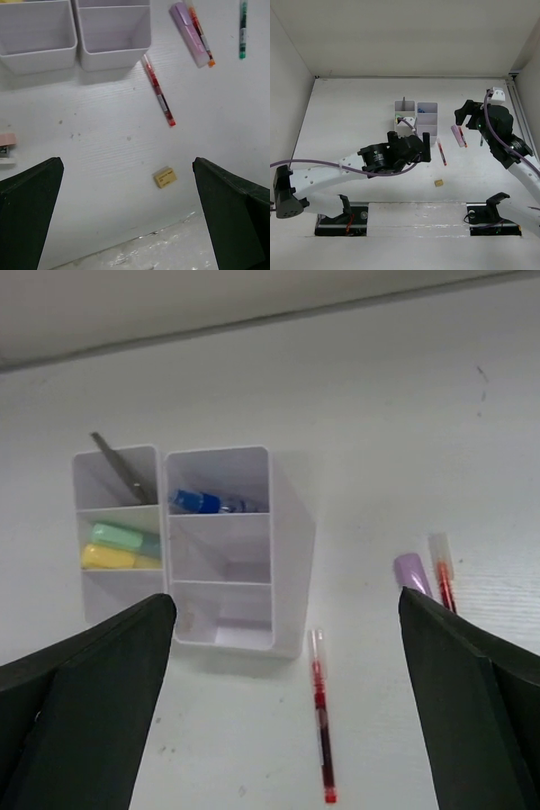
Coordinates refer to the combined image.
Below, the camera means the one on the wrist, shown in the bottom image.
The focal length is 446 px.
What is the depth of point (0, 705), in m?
0.064
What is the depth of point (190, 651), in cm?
44.4
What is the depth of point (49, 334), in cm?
67.9
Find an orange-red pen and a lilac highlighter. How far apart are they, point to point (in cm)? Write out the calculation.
Orange-red pen: pixel (444, 578), depth ~ 38.5 cm
Lilac highlighter: pixel (411, 571), depth ~ 39.8 cm
Offset across the image ~ 2.7 cm
Depth offset = 39.8 - 38.5 = 1.3 cm
Straight-line distance = sqrt(offset across the image**2 + depth offset**2) = sqrt(2.7**2 + 1.3**2) = 3.0 cm
